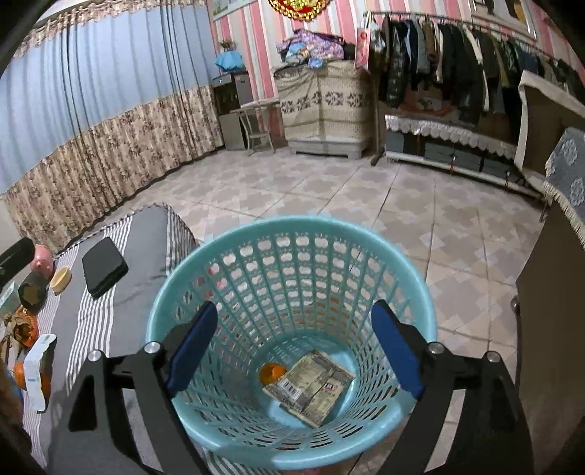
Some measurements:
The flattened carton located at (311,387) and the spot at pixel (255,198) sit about 131.7 cm from each other.
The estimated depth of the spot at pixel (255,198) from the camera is 147.2 cm.
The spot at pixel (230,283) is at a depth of 27.3 cm.
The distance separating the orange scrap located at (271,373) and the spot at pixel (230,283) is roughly 16.1 cm.
